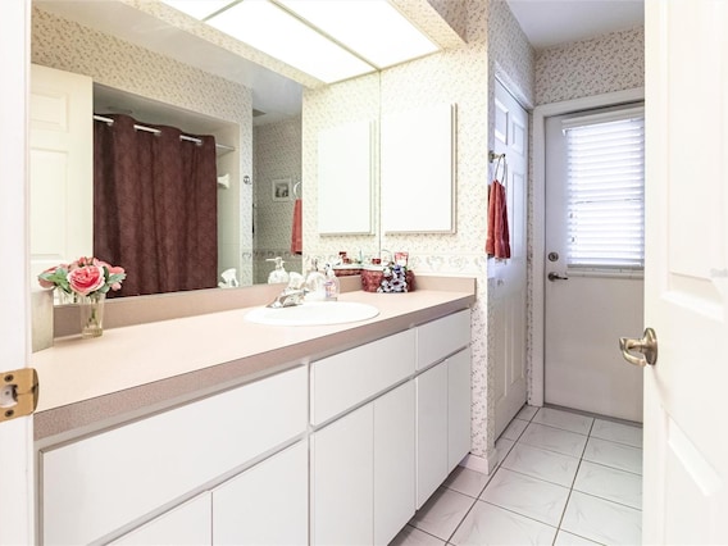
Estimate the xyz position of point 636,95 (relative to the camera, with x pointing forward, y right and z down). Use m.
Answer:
(2.51, 1.67, -1.09)

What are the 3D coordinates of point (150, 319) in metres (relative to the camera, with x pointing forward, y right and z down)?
(1.23, -0.68, 0.15)

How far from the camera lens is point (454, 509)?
1.74m

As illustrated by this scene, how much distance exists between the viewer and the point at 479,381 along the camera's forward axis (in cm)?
207

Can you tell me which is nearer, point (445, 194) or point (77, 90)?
point (77, 90)

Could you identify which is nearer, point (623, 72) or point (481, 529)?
point (481, 529)

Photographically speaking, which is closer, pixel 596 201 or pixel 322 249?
pixel 322 249

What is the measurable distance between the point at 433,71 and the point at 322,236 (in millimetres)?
1067

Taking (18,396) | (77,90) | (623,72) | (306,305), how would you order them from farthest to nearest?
(623,72) > (306,305) > (77,90) > (18,396)

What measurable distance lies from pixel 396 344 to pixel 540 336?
6.21 ft

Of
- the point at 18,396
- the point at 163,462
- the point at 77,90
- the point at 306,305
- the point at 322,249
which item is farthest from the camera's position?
the point at 322,249

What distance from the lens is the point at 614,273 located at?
105 inches

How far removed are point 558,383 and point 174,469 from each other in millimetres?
2798

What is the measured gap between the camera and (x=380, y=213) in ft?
7.64

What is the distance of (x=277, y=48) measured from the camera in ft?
5.82

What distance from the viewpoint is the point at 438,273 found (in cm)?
217

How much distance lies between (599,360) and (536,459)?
37.8 inches

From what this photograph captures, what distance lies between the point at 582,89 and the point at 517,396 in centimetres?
209

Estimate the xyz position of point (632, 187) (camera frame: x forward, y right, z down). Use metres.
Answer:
(2.57, 1.68, -0.54)

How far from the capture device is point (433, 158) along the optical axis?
211 centimetres

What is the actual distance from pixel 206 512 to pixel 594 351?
272 centimetres

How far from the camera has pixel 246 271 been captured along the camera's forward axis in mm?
1596

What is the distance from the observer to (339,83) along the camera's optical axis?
216 centimetres
